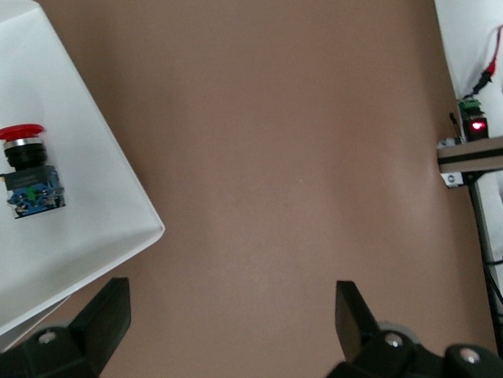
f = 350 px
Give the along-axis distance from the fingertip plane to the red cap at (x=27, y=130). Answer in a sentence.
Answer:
In the pointing direction, the distance still to close between the jaws and the red cap at (x=27, y=130) is 15.1 cm.
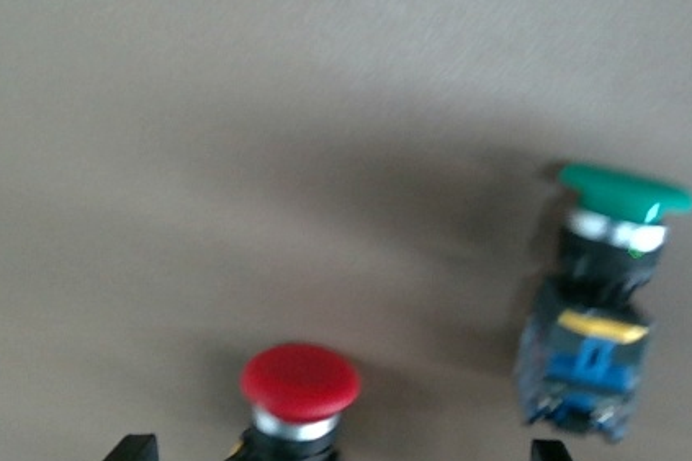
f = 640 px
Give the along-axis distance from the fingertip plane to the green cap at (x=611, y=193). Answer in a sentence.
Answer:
In the pointing direction, the distance still to close between the jaws and the green cap at (x=611, y=193) is 2.3 cm.
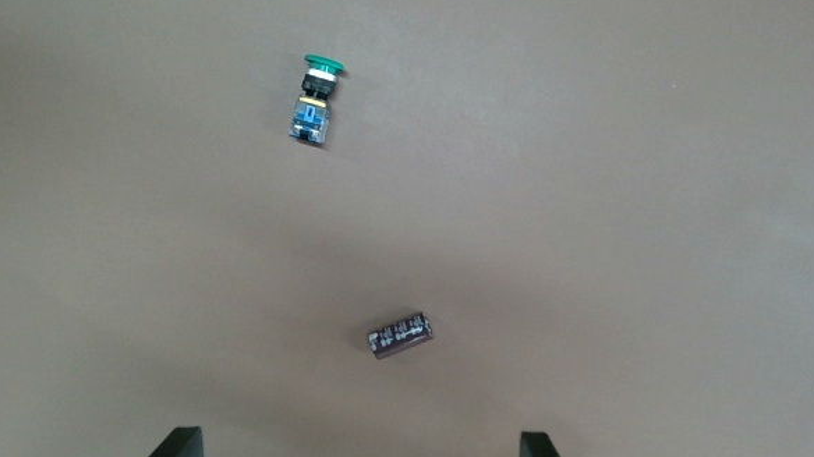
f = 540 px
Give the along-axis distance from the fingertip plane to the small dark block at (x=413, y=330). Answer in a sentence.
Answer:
In the pointing direction, the distance still to close between the jaws and the small dark block at (x=413, y=330) is 38.2 cm.
